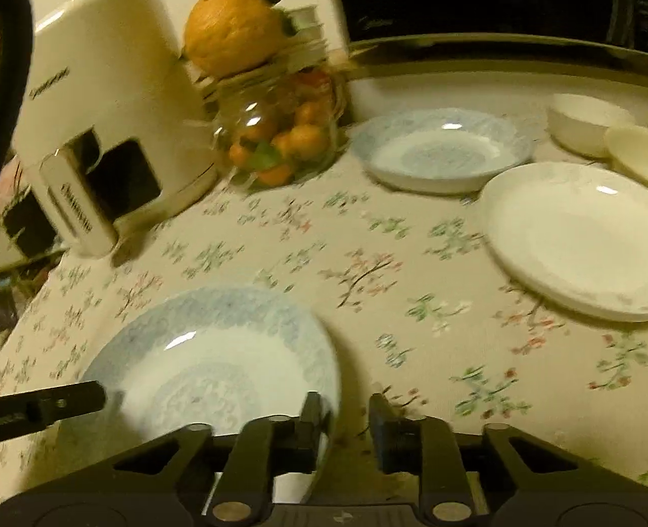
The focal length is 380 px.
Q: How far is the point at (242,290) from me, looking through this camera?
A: About 0.20 m
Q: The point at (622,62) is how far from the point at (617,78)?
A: About 0.05 m
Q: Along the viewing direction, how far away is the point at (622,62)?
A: About 0.37 m
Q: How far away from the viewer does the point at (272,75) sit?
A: About 0.34 m
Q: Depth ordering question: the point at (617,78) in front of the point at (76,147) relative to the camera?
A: No
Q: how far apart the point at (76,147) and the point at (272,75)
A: About 0.20 m
